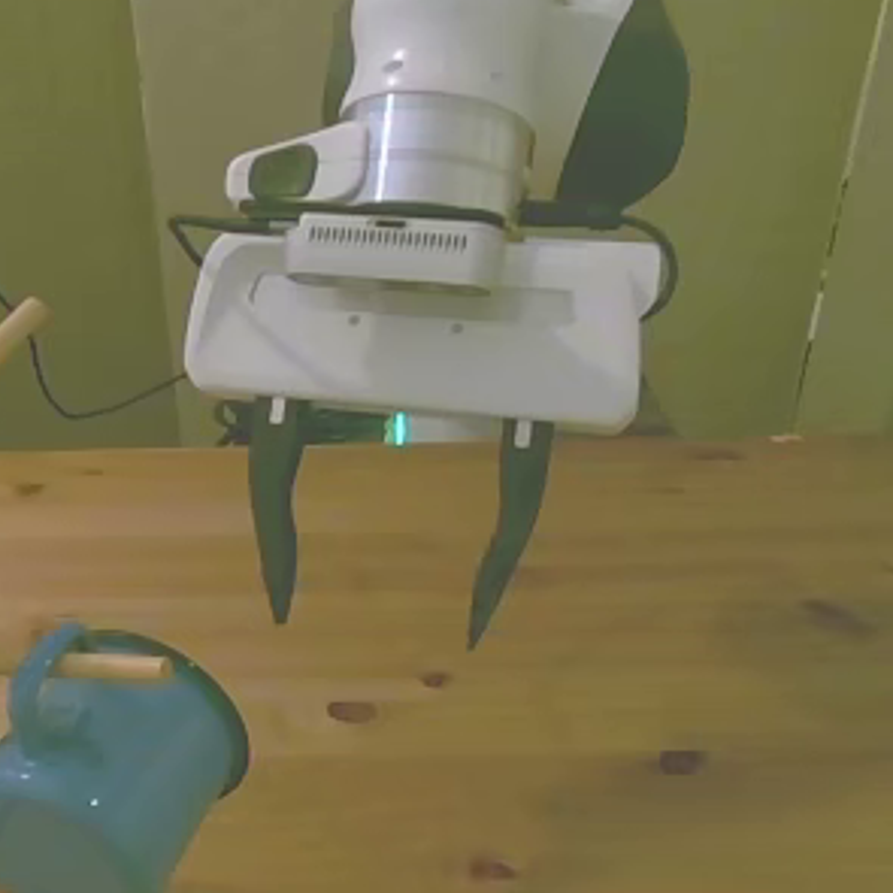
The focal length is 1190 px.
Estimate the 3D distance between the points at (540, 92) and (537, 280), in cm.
12.7
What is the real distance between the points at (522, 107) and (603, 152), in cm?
9.5
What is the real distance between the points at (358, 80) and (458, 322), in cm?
11.3
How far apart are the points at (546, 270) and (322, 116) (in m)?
0.172
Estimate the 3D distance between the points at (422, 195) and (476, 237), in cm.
3.6
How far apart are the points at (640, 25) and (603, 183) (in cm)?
7.4
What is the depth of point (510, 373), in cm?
49.7
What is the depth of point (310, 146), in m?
0.508
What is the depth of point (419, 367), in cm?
50.7
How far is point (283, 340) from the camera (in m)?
0.523
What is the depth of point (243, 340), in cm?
52.7
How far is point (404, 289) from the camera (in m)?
0.513
